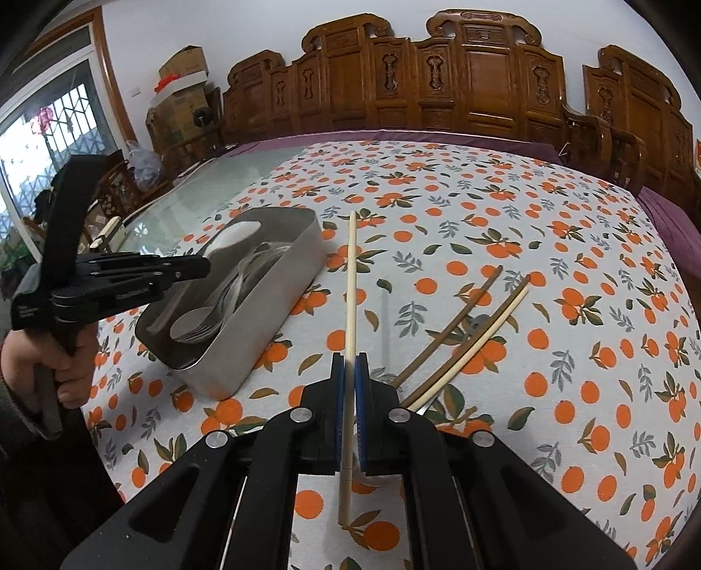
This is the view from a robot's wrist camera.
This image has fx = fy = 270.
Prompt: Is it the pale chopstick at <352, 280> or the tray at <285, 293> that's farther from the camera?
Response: the tray

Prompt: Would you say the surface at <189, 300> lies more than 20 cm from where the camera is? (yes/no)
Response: yes

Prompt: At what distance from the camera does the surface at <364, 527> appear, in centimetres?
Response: about 12.0 cm

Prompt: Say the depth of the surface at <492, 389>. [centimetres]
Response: about 16.7 cm

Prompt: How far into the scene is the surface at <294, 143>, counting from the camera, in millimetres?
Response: about 1202 mm

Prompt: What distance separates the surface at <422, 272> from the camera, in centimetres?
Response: about 25.9 cm

